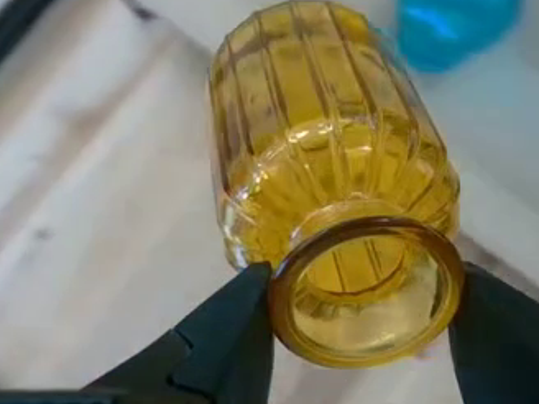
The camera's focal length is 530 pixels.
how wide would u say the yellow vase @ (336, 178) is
My estimate is 5.2 cm.
